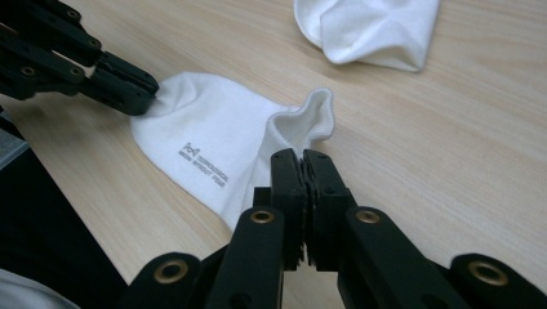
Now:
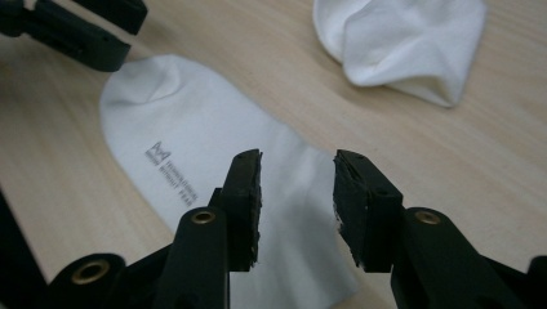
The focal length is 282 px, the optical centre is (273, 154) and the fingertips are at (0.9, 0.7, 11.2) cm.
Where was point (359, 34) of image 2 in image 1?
[332, 22]
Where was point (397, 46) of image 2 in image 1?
[367, 29]
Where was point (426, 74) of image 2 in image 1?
[391, 45]
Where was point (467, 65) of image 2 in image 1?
[427, 34]
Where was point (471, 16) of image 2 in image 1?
out of view
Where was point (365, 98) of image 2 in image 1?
[345, 74]
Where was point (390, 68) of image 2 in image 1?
[361, 46]
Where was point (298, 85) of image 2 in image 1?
[289, 72]
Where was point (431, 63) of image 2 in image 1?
[395, 37]
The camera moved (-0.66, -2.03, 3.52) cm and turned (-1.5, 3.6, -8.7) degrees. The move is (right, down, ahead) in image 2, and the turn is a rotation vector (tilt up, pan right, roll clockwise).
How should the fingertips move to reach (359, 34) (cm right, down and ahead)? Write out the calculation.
Same point in image 1: (332, 22)
Lens distortion: small
With the camera's turn undone = (332, 22) rotated by (1.5, -3.6, 8.7) degrees = (334, 24)
Disparity in x = 334 − 359 = -25 px
Pixels from centre = 334 − 273 = 61 px
Depth = (focal length × move right − pixels from centre × move ahead) / disparity = (282 × (-0.66) − 61 × 3.52) / (-25) = (-186.12 − 214.72) / (-25) = -400.84 / (-25) = 16.0 cm
Right of the camera = (x − centre x) × depth / focal length = (359 − 273) × 16.0 / 282 = 4.9 cm
Down from the camera = (y − centre y) × depth / focal length = (34 − 154) × 16.0 / 282 = -6.8 cm
Offset = (right, down, depth) − fingertips = (4.9, -6.8, 16.0) − (0.9, 0.7, 11.2) = (4.0, -7.5, 4.8) cm
Between the fingers? no
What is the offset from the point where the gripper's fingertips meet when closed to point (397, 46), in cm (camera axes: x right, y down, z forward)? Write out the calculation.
Same point in image 1: (367, 29)
Lens distortion: small
With the camera's turn undone = (367, 29) rotated by (1.5, -3.6, 8.7) degrees = (367, 37)
Disparity in x = 367 − 397 = -30 px
Pixels from centre = 367 − 273 = 94 px
Depth = (focal length × move right − pixels from centre × move ahead) / disparity = (282 × (-0.66) − 94 × 3.52) / (-30) = (-186.12 − 330.88) / (-30) = -517 / (-30) = 17.2 cm
Right of the camera = (x − centre x) × depth / focal length = (397 − 273) × 17.2 / 282 = 7.6 cm
Down from the camera = (y − centre y) × depth / focal length = (46 − 154) × 17.2 / 282 = -6.6 cm
Offset = (right, down, depth) − fingertips = (7.6, -6.6, 17.2) − (0.9, 0.7, 11.2) = (6.7, -7.3, 6.0) cm
Between the fingers? no
